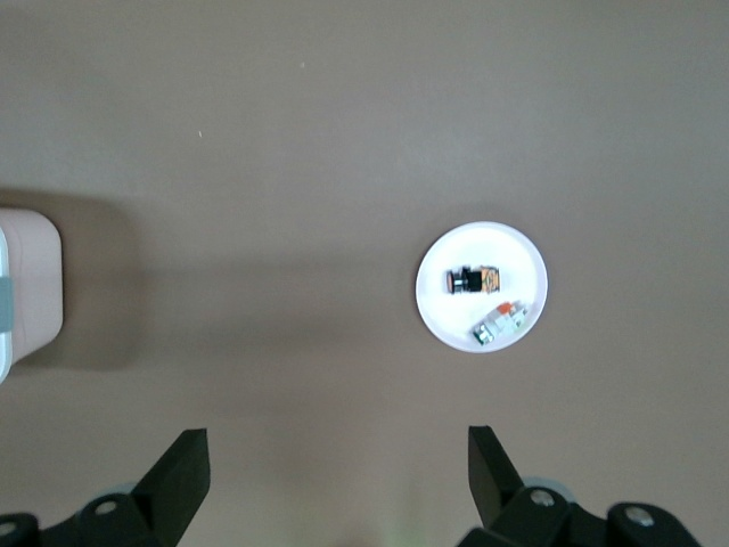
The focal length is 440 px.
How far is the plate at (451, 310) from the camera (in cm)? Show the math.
Actual size ≈ 18.8 cm
Edges: (433, 335), (529, 239)
Apparent size = √((529 − 433)² + (335 − 239)²) = 136 px
Depth = focal length × actual size ÷ apparent size = 440 × 18.8 ÷ 136 = 60.8 cm
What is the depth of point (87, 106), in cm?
59.9
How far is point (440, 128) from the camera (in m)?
0.600
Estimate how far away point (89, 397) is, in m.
0.668
